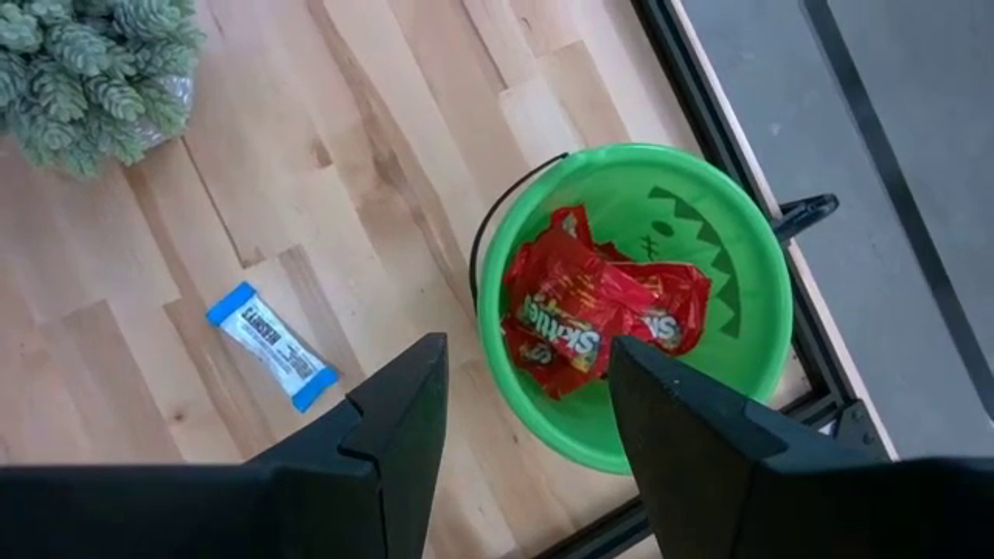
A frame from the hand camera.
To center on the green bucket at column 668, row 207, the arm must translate right.
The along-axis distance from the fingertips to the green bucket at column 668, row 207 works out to 0.20m.
